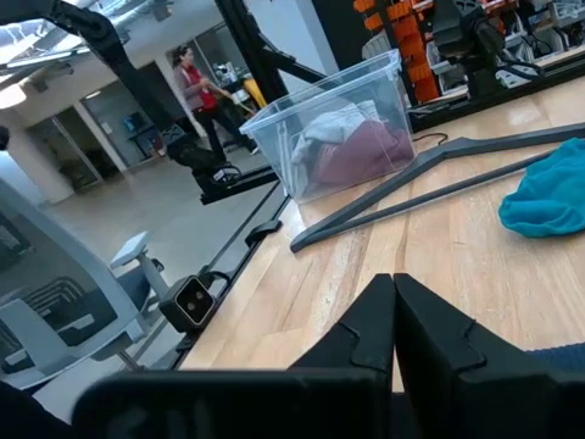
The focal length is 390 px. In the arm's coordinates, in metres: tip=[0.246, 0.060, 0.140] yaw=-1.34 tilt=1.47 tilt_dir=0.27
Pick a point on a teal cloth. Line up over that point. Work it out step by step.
Teal cloth: pixel (553, 206)
Going straight down, the gripper lands: below the image
Gap right in the image: about 0.123 m
Gap up in the image: about 0.222 m
Image right, in the arm's axes = (cos(yaw), sin(yaw)) = (cos(-1.34), sin(-1.34)) = (0.229, -0.973)
Image up, in the arm's axes = (-sin(yaw), cos(yaw)) = (0.973, 0.229)
Move = gap right * image right + gap up * image up = 0.123 * (0.229, -0.973) + 0.222 * (0.973, 0.229) = (0.244, -0.069) m
Goal = tip + move = (0.246, 0.060) + (0.244, -0.069) = (0.490, -0.009) m
Length of the move = sqrt(0.244^2 + (-0.069)^2) = 0.254 m
Lined up already (within 0.02 m)? 0.254 >= 0.02, so no
